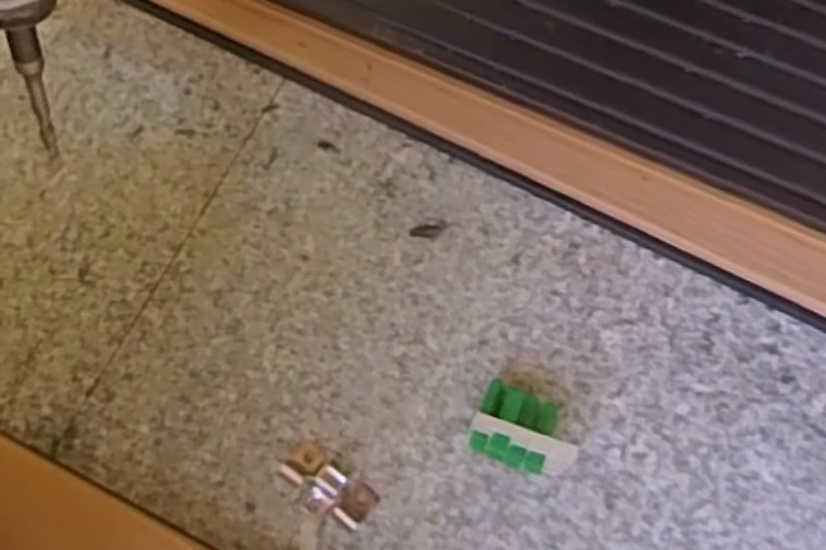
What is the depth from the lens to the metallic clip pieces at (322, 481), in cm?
36.2
